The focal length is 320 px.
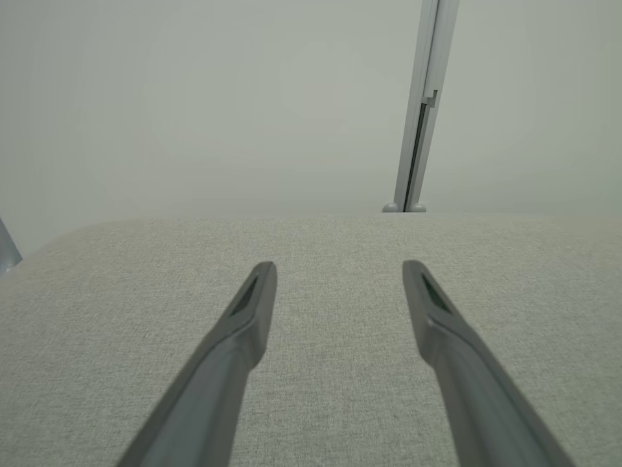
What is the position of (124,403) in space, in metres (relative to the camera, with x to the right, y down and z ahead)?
(-0.119, 0.109, 0.208)

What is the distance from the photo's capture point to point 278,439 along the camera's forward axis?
0.18m

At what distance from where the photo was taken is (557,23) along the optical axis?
1.952ft

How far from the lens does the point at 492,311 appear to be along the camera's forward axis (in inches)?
10.21

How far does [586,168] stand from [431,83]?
489 millimetres

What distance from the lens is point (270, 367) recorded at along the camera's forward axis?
22.4 cm

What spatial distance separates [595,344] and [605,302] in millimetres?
70

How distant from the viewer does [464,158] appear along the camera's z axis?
738mm

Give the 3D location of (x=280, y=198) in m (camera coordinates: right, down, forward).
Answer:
(-0.071, -0.087, 0.796)

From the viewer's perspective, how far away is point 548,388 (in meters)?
0.20

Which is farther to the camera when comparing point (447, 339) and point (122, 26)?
point (122, 26)

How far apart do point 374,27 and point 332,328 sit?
0.62 meters

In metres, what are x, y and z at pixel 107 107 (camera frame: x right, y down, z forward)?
(-0.416, -0.258, 0.697)

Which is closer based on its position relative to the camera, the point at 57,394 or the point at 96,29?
the point at 57,394

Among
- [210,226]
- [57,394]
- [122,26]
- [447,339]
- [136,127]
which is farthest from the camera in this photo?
[136,127]

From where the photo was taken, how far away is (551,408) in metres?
0.18

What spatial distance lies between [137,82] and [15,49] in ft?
0.73

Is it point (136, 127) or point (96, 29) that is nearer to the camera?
point (96, 29)

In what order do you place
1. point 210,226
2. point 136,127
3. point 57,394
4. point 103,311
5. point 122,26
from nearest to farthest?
point 57,394 → point 103,311 → point 210,226 → point 122,26 → point 136,127

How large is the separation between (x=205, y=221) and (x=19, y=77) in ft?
1.84

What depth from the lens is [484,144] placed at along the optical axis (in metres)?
0.72

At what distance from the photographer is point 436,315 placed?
7.7 cm
